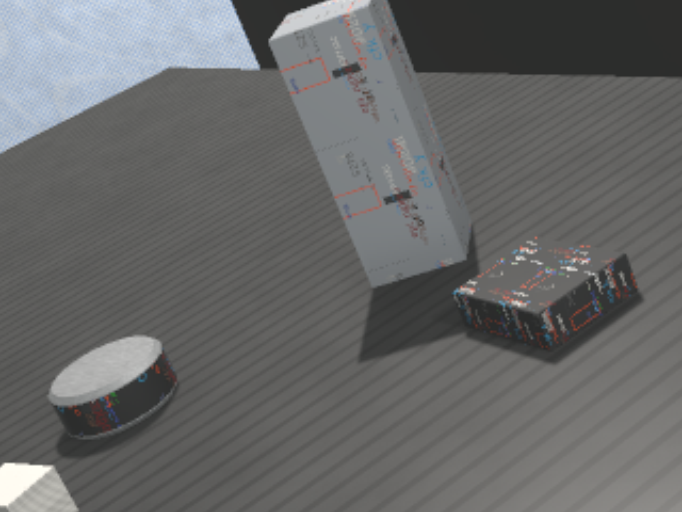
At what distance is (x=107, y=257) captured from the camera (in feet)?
4.275

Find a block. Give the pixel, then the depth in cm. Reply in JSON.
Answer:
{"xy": [20, 506], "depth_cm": 80.2}

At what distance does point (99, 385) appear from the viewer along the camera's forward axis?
91.1cm

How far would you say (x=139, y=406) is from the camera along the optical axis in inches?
35.93

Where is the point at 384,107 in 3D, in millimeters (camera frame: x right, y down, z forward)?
(30, -101, 914)

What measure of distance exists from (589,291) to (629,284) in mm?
32

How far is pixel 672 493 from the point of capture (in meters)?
0.608

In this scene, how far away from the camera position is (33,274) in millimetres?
1349

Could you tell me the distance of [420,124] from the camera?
0.938 m

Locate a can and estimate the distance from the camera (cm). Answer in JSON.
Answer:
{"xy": [114, 387], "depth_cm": 90.4}

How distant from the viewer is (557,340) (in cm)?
77.8

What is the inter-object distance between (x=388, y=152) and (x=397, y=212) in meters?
0.045

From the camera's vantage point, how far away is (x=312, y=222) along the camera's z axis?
115.9cm

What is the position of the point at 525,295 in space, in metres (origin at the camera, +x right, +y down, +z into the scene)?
(0.111, 0.024, 0.797)

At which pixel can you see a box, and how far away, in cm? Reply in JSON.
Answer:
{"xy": [374, 135], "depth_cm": 92.3}
